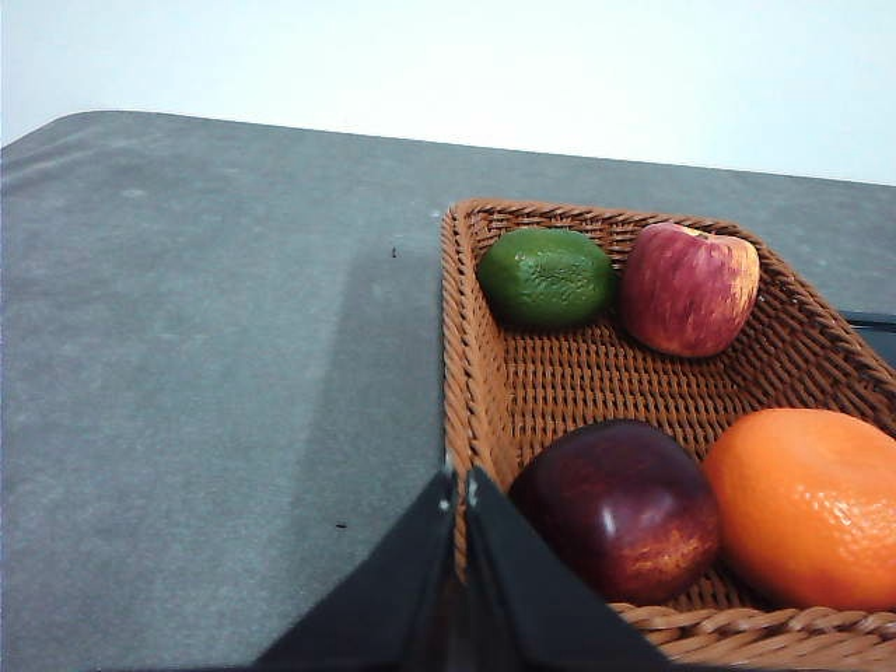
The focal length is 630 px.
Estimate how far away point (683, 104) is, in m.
0.698
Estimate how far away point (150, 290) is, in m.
0.387
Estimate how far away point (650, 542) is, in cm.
18.9
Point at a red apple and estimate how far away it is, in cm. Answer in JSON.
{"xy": [690, 286], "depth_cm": 32.7}
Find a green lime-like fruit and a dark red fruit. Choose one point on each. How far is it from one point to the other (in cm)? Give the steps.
Green lime-like fruit: pixel (545, 277), depth ≈ 34.3 cm
Dark red fruit: pixel (615, 507), depth ≈ 19.1 cm
Difference across the image ≈ 8.3 cm
Depth difference = 34.3 - 19.1 = 15.2 cm
Total distance = sqrt(difference across the image^2 + depth difference^2) = sqrt(8.3^2 + 15.2^2) = 17.3 cm
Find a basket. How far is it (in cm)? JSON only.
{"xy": [560, 385], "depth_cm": 33.3}
